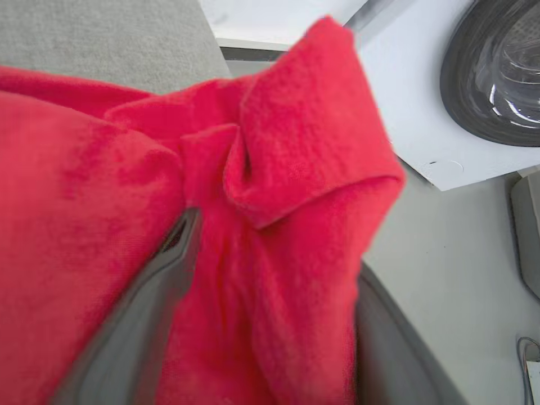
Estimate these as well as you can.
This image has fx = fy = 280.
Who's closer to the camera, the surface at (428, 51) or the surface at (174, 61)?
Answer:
The surface at (174, 61).
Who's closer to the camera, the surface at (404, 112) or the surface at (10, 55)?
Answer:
The surface at (10, 55).
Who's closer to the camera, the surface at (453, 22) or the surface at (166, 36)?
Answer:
The surface at (166, 36).
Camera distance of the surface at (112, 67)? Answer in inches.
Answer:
4.8 in.
